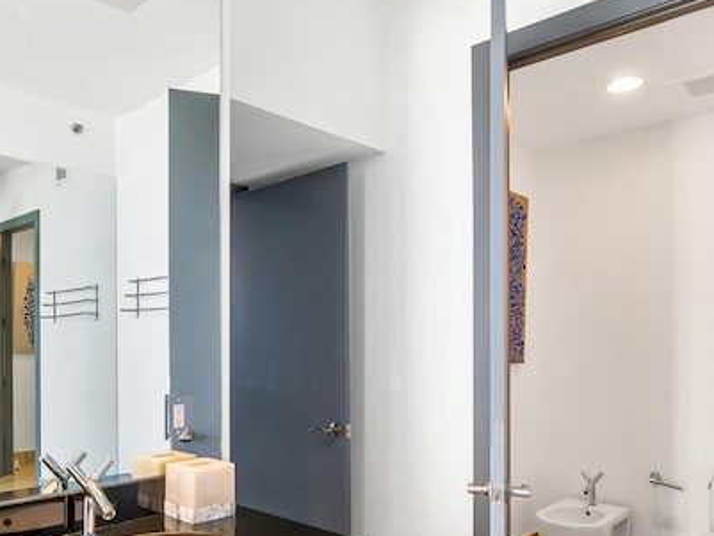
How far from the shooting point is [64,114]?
1535 mm

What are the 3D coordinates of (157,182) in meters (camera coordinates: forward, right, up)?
(1.77, -0.55, 0.24)

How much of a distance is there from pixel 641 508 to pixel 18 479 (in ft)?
10.3

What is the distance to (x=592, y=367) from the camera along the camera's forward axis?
12.1 ft

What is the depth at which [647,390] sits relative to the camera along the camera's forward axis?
3478 millimetres

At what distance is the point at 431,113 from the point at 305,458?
1507mm

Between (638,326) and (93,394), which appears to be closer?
(93,394)

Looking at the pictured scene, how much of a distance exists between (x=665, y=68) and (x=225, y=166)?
2.00 m

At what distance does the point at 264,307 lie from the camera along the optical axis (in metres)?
2.97

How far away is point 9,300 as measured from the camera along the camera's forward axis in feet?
4.55

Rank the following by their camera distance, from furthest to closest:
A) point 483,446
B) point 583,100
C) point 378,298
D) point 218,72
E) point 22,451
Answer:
point 583,100
point 378,298
point 483,446
point 218,72
point 22,451

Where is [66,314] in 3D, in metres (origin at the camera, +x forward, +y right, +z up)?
(1.53, -0.71, -0.11)

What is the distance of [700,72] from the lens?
2895mm

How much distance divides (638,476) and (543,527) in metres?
0.64

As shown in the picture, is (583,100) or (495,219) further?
(583,100)

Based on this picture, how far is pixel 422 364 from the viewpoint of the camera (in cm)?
248

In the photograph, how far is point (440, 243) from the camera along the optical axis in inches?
96.9

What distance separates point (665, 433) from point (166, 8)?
121 inches

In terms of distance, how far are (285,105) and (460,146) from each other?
664mm

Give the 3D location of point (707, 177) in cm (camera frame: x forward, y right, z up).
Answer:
(336, 172, 44)

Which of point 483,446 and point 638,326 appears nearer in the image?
point 483,446

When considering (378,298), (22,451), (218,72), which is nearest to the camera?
(22,451)

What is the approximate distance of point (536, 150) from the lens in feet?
12.8
